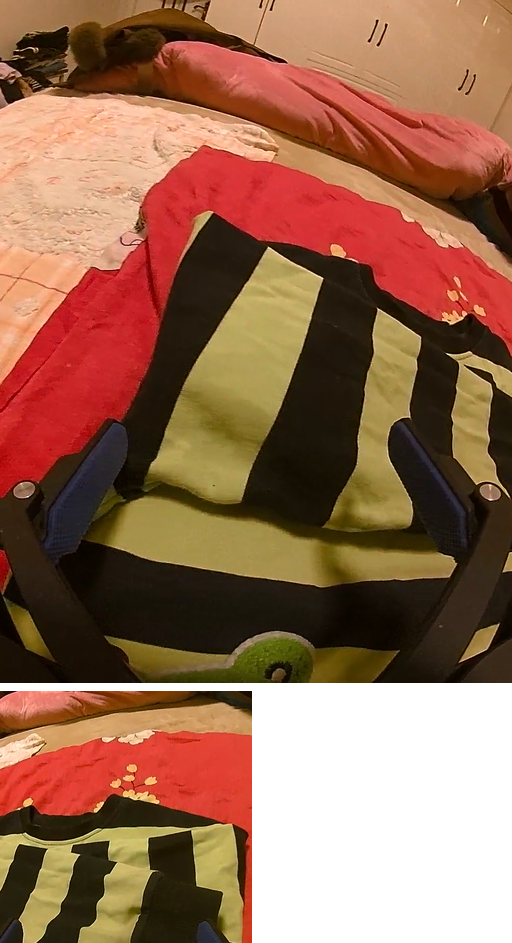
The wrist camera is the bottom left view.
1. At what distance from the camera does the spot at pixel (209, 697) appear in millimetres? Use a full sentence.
By my estimate, the spot at pixel (209, 697) is 635 mm from the camera.
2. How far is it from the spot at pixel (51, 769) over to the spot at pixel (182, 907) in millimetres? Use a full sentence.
The segment joining the spot at pixel (51, 769) and the spot at pixel (182, 907) has a length of 349 mm.
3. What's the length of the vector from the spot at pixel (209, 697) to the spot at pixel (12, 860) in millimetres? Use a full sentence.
The 3D distance between the spot at pixel (209, 697) and the spot at pixel (12, 860) comes to 737 mm.
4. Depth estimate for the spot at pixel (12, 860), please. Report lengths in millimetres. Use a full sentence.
Seen from the camera, the spot at pixel (12, 860) lies at a depth of 231 mm.
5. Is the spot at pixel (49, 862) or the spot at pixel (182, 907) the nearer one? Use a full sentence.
In the depth comparison of the spot at pixel (49, 862) and the spot at pixel (182, 907), the closer one is the spot at pixel (182, 907).
